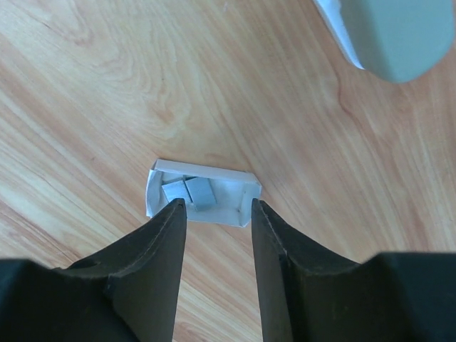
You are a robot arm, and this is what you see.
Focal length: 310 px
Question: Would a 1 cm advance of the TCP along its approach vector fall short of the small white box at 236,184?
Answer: yep

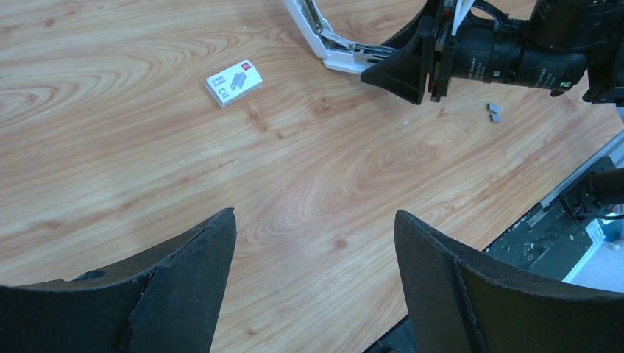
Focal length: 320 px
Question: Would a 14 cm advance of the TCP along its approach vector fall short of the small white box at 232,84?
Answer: yep

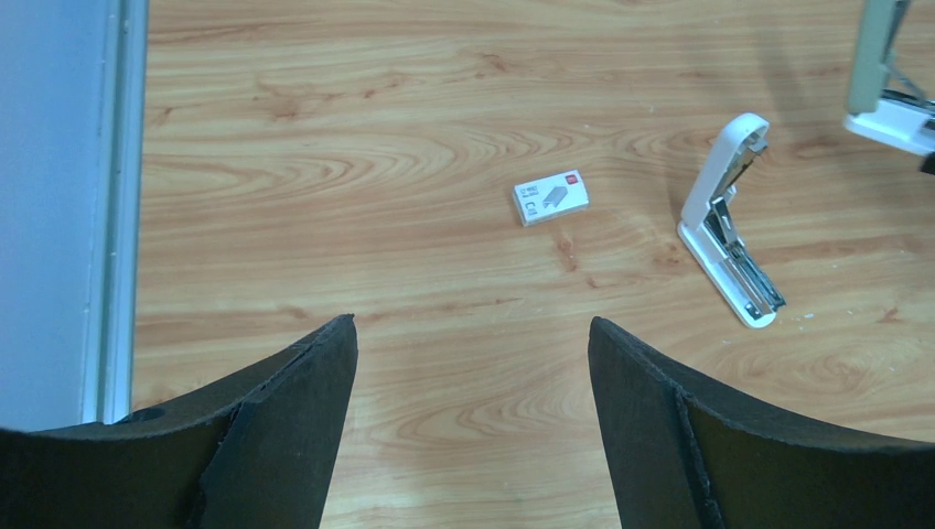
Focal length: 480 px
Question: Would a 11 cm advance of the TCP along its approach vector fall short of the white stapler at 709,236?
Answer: yep

